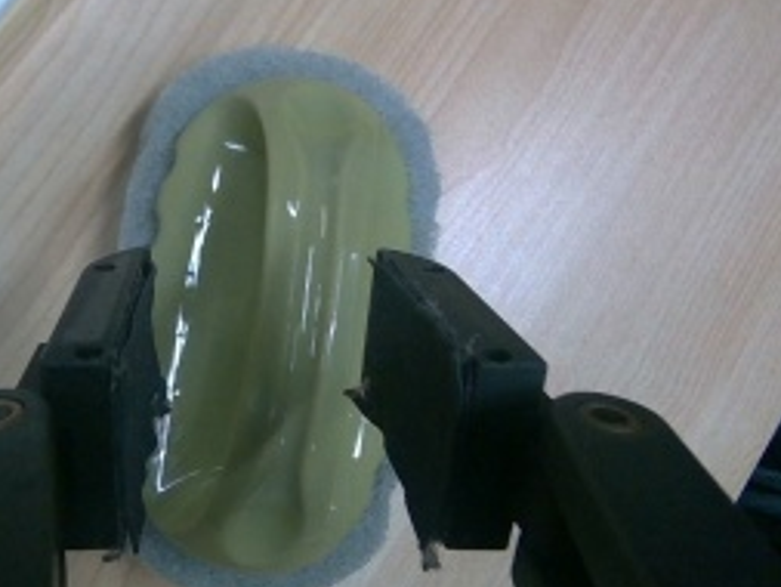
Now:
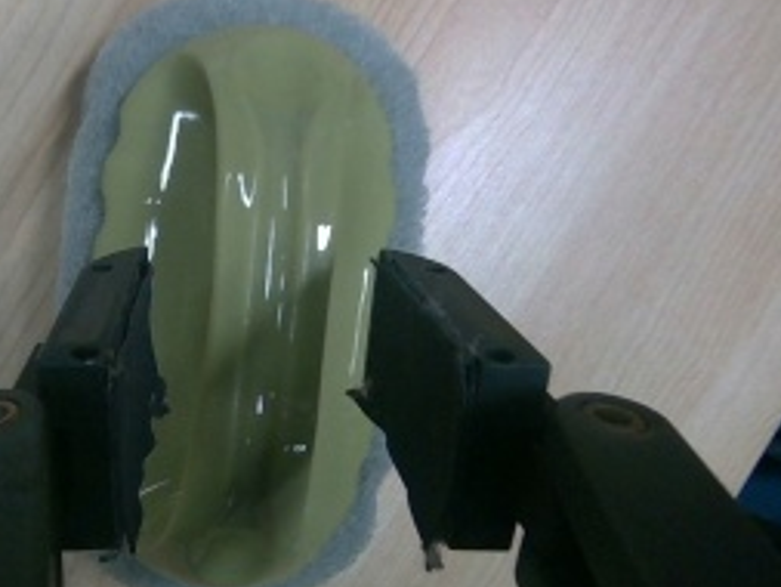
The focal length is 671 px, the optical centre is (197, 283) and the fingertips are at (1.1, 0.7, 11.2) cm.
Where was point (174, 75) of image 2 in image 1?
[226, 115]
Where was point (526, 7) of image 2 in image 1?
[521, 82]
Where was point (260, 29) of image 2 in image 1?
[299, 81]
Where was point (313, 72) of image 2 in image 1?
[344, 118]
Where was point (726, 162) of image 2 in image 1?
[699, 221]
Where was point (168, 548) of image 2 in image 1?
[201, 534]
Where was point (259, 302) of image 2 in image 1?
[296, 320]
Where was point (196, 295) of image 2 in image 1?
[240, 310]
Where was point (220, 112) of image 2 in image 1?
[271, 146]
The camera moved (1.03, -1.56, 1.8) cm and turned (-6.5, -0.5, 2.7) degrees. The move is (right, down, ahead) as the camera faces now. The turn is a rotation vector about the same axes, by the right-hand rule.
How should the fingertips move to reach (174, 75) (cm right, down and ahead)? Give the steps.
In image 1: (226, 115)
Lens distortion: small
Corrected for the turn = (226, 115) rotated by (6.5, 0.5, -2.7) degrees = (223, 30)
Parallax in x = 223 − 174 = 49 px
Pixels from centre = 223 − 197 = 26 px
Depth = (focal length × move right − pixels from centre × move ahead) / parallax = (671 × 1.03 − 26 × 1.8) / 49 = (691.13 − 46.8) / 49 = 644.33 / 49 = 13.1 cm
Right of the camera = (x − centre x) × depth / focal length = (174 − 197) × 13.1 / 671 = -0.4 cm
Down from the camera = (y − centre y) × depth / focal length = (75 − 283) × 13.1 / 671 = -4.1 cm
Offset = (right, down, depth) − fingertips = (-0.4, -4.1, 13.1) − (1.1, 0.7, 11.2) = (-1.5, -4.8, 1.9) cm
Between the fingers? no
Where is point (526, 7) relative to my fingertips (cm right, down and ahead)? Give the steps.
In image 1: (521, 82)
Lens distortion: small
Corrected for the turn = (521, 82) rotated by (6.5, 0.5, -2.7) degrees = (530, -22)
Parallax in y = -22 − 7 = -29 px
Pixels from centre = -22 − 283 = -305 px
Depth = (focal length × move down − pixels from centre × move ahead) / parallax = (671 × (-1.56) − (-305) × 1.8) / (-29) = (-1046.76 − (-549)) / (-29) = -497.76 / (-29) = 17.2 cm
Right of the camera = (x − centre x) × depth / focal length = (526 − 197) × 17.2 / 671 = 8.4 cm
Down from the camera = (y − centre y) × depth / focal length = (7 − 283) × 17.2 / 671 = -7.1 cm
Offset = (right, down, depth) − fingertips = (8.4, -7.1, 17.2) − (1.1, 0.7, 11.2) = (7.3, -7.8, 6.0) cm
Between the fingers? no
